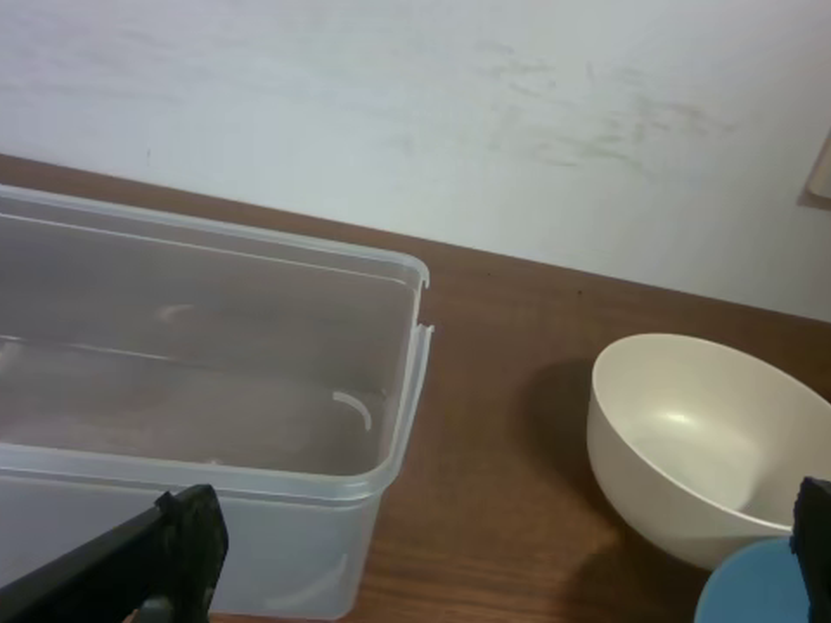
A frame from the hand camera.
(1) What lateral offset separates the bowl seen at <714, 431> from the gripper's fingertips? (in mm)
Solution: Right 156 mm.
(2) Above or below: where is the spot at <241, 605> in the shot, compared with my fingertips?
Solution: Below.
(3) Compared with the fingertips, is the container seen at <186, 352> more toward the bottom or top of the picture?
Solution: Top.
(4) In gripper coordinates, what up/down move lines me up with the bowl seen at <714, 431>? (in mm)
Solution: Down 176 mm.
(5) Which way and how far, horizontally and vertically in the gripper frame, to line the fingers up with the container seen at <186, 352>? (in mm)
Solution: Left 200 mm, down 103 mm.
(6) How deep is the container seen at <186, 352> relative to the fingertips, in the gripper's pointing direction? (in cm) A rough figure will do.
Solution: 24 cm.
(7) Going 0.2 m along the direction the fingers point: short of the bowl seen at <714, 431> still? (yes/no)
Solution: Yes.
